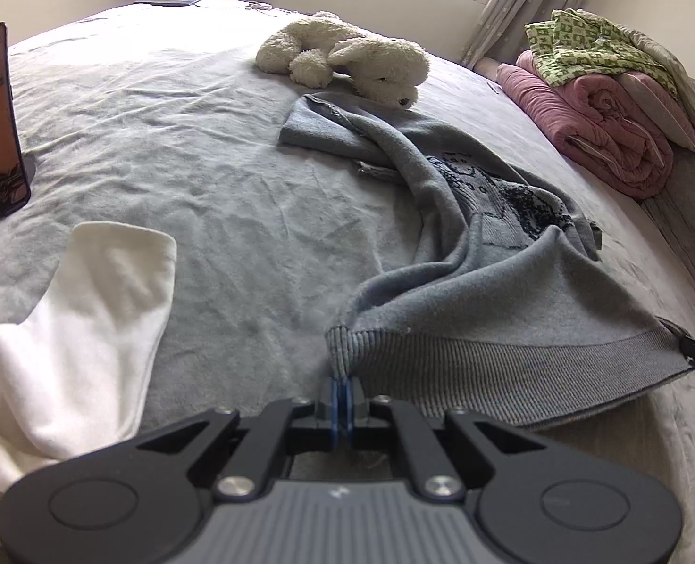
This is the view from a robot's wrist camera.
The surface at (x=167, y=175) or the surface at (x=226, y=157): which one is farther away from the camera?
surface at (x=226, y=157)
the depth at the surface at (x=564, y=124)? Answer in centimetres.
77.0
Quick sanity check: the surface at (x=89, y=292) more than 8.1 cm out from the camera? Yes or no?
Yes.
